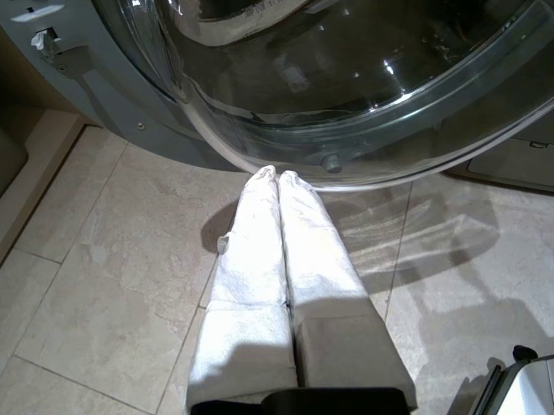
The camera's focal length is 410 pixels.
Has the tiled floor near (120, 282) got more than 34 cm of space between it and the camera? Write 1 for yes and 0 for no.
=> 1
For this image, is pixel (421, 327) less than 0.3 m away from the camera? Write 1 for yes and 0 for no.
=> 0
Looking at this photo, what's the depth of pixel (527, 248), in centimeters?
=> 76.9 cm.
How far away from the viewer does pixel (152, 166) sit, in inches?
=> 37.1 in.
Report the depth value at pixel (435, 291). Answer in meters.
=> 0.751 m.
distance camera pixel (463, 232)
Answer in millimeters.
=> 793 mm.
